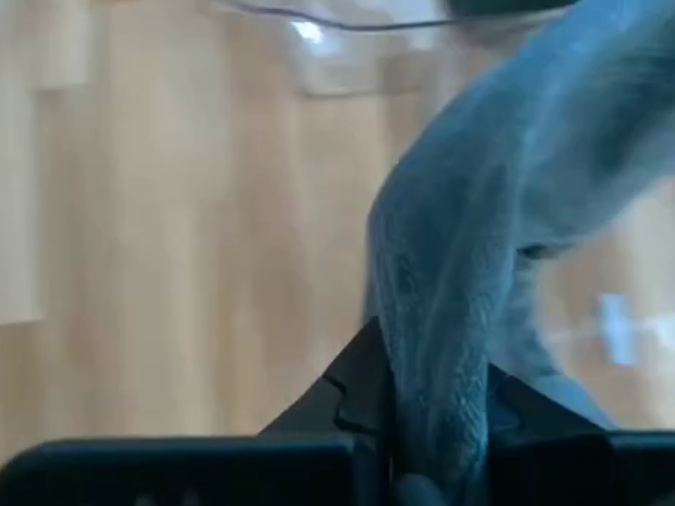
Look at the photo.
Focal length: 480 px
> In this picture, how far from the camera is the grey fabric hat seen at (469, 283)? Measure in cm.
roughly 6.9 cm
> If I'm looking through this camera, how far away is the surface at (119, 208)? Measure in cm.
roughly 29.4 cm
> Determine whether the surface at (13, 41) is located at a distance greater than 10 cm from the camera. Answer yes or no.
yes
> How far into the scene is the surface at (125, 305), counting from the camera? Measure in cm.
roughly 28.9 cm
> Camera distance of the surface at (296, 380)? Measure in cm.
roughly 27.5 cm
